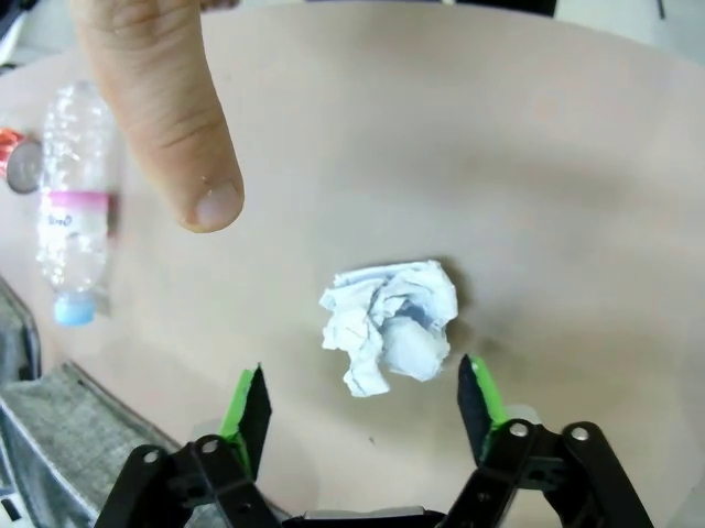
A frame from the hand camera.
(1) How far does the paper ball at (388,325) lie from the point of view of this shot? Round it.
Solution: roughly 0.15 m
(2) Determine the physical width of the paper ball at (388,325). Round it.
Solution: roughly 0.05 m
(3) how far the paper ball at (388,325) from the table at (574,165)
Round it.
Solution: roughly 0.10 m
